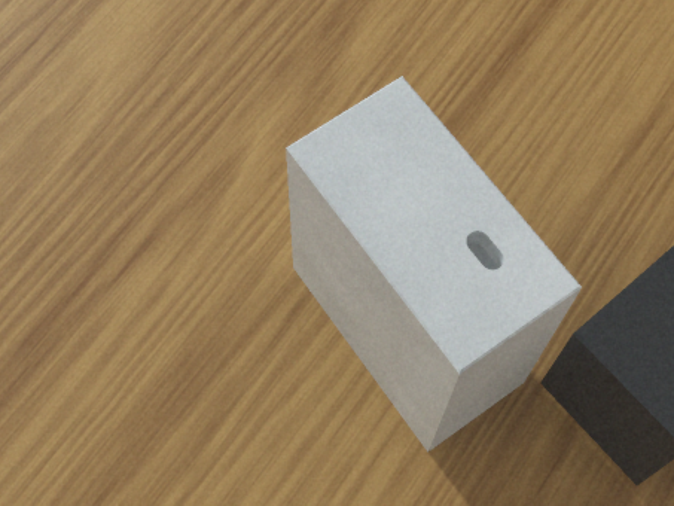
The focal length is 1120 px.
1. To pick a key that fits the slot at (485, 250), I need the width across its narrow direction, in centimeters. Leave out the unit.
0.5
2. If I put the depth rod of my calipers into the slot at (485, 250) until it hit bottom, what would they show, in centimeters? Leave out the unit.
0.7
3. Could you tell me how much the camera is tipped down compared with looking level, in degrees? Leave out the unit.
68
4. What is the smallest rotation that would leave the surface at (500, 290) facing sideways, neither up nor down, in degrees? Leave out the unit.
90
